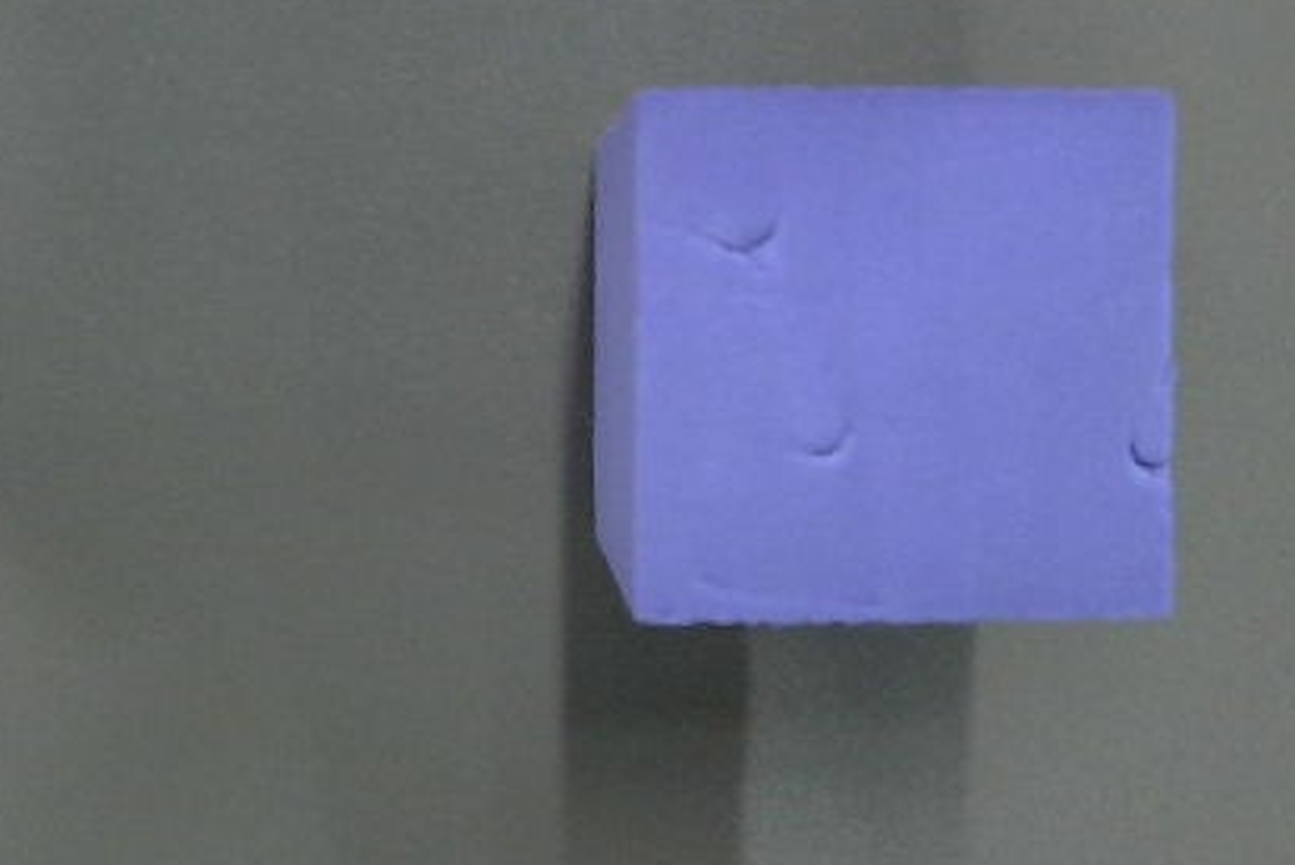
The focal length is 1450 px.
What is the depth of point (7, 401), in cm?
22.2
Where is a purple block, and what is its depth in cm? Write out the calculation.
Location: (887, 375)
Opposite edges: (884, 89), (884, 621)
Size in the image = 621 - 89 = 532 px
Actual size ~ 6.0 cm
Depth = focal length * actual size / size in the image = 1450 * 6.0 / 532 = 16.4 cm
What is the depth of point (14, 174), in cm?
22.1
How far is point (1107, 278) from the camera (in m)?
0.165
